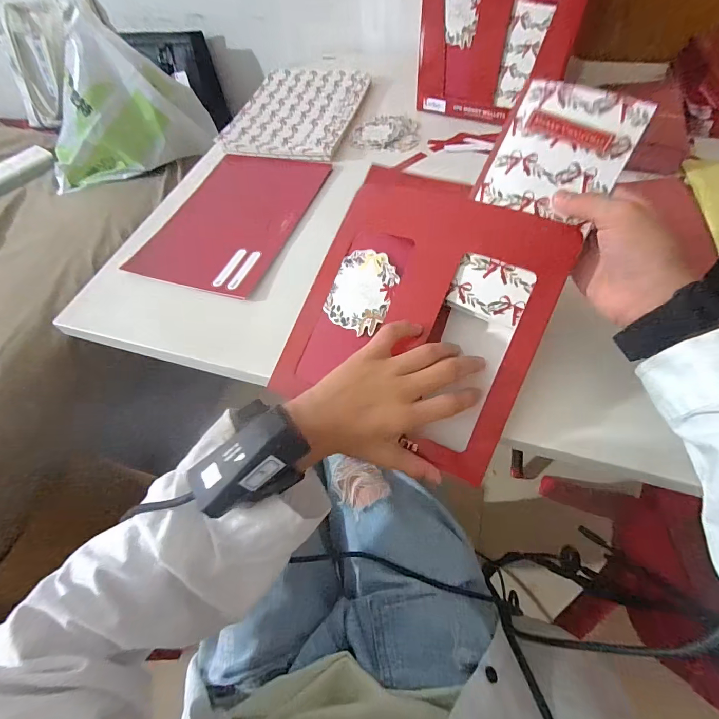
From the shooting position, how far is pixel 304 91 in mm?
647

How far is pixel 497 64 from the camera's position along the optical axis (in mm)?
511

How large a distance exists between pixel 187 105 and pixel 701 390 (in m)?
0.939

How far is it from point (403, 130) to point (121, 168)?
0.581m

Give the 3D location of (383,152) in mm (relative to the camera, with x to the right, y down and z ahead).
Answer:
(34, -294, 540)

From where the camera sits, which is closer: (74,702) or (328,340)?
(74,702)

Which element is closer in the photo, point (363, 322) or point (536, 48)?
point (363, 322)

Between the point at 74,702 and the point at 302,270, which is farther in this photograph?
the point at 302,270

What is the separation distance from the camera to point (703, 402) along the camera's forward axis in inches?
8.83

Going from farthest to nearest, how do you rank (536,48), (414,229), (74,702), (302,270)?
(536,48)
(302,270)
(414,229)
(74,702)

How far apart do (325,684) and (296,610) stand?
2.29 inches

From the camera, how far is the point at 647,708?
329mm

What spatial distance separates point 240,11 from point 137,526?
3.370 feet

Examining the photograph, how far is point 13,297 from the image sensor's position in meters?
0.599

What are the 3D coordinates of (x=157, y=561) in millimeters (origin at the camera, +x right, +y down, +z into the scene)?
(-117, 117, 215)

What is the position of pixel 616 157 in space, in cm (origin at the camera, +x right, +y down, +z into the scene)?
(18.1, -14.3, 27.3)

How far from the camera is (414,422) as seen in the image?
27.1 cm

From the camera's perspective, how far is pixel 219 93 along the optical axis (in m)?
0.864

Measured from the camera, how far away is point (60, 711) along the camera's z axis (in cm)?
16.9

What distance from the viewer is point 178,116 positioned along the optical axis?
2.335 feet

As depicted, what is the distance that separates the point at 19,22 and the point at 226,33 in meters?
0.496

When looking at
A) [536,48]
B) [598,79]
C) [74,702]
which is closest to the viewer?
[74,702]

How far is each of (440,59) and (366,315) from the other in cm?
45.6
